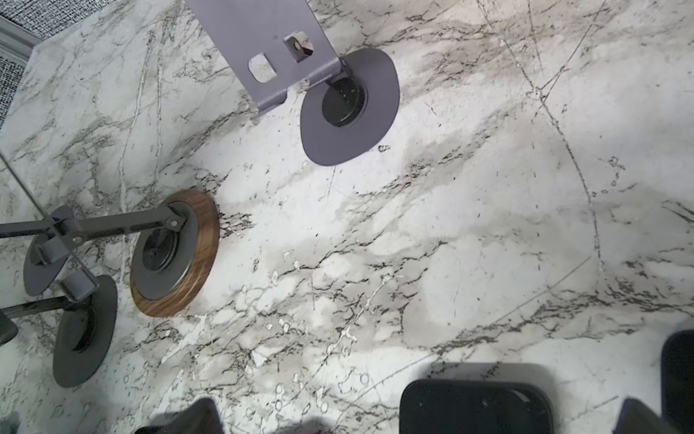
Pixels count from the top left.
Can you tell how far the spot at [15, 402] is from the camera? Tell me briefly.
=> The spot at [15, 402] sits 432 mm from the camera.
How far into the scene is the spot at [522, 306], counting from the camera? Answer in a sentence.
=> The camera is separated from the spot at [522, 306] by 183 mm.
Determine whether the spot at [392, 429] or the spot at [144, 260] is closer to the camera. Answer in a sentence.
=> Checking the spot at [392, 429] against the spot at [144, 260], the one with less depth is the spot at [392, 429].
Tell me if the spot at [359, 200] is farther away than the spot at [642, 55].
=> yes
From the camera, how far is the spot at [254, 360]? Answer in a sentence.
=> The spot at [254, 360] has a depth from the camera of 276 mm.
